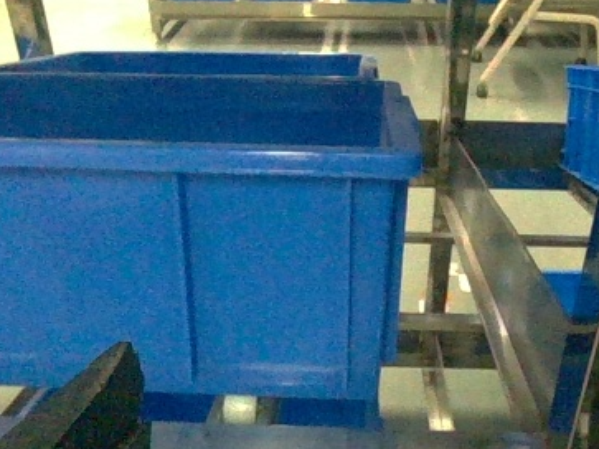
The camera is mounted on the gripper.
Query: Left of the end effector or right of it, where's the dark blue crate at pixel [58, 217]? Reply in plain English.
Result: Relative to the gripper, the dark blue crate at pixel [58, 217] is on the left.
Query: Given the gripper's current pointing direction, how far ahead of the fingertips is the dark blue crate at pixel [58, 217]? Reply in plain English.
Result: To be level with the dark blue crate at pixel [58, 217], the gripper must still advance 265 millimeters.
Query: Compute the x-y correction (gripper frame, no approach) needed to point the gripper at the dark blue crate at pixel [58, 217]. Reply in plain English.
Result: To center the dark blue crate at pixel [58, 217] on the tool axis, the gripper moves 189 millimeters to the left and 132 millimeters down.
